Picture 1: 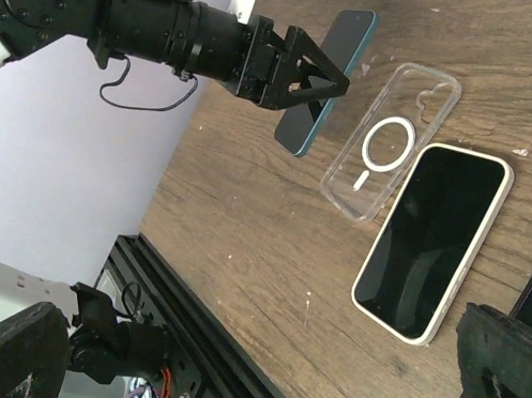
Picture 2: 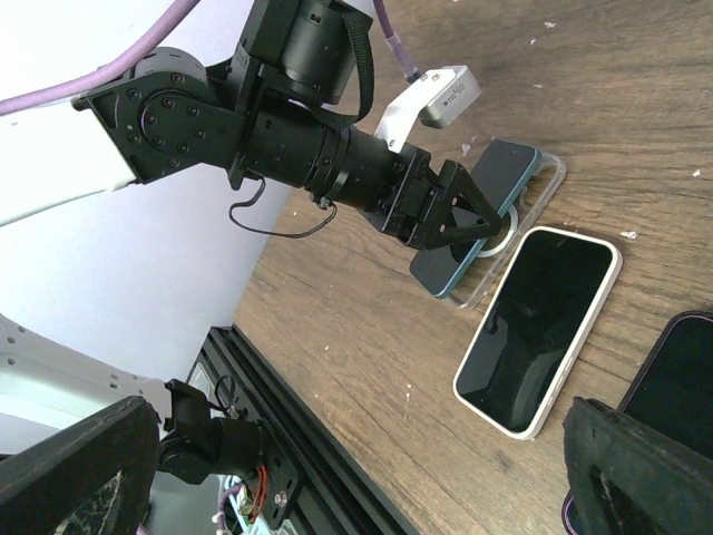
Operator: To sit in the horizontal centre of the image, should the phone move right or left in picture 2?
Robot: Left.
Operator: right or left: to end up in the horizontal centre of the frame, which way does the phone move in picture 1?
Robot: Left.
